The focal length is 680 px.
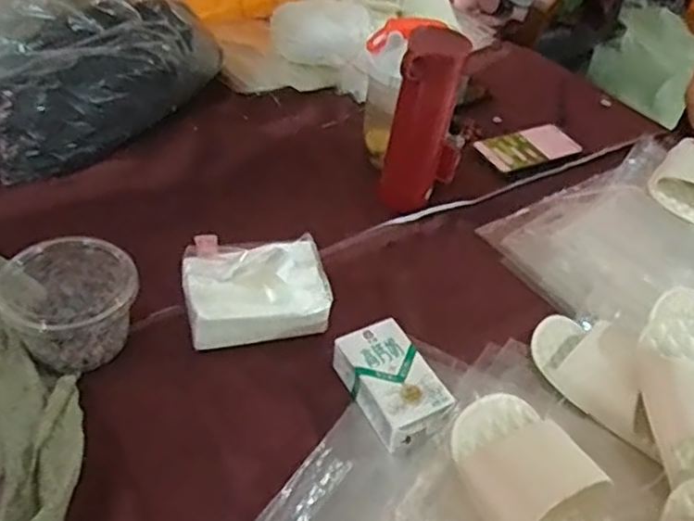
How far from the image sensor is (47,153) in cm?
75.1

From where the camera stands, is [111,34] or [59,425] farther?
[111,34]

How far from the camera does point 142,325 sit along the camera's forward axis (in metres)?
0.648

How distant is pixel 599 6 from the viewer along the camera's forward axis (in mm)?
1750

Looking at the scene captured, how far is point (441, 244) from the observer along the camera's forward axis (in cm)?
76.7

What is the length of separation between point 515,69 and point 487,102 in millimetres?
91

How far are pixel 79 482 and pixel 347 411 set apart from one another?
0.745ft

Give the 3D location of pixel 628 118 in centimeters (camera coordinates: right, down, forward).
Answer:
(43.3, -21.9, 104.3)

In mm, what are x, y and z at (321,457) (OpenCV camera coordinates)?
(-21, 165, 567)

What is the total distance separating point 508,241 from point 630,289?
5.50 inches

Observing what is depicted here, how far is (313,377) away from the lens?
63.0 cm

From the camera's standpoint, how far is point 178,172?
0.800m

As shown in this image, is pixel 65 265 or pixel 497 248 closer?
pixel 65 265

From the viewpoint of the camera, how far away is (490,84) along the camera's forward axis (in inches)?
39.66

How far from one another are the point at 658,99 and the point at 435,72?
1383 mm

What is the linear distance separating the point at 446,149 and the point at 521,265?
0.168 metres

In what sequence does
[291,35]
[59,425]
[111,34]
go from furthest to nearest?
[291,35] > [111,34] > [59,425]

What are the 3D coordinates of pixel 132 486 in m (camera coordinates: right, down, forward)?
(-0.163, 0.171, 0.514)

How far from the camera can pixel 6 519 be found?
0.503m

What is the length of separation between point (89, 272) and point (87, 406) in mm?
134

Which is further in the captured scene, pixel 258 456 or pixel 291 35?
pixel 291 35

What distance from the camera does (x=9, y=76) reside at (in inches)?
28.93

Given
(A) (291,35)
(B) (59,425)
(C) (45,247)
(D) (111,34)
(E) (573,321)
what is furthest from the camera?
(A) (291,35)
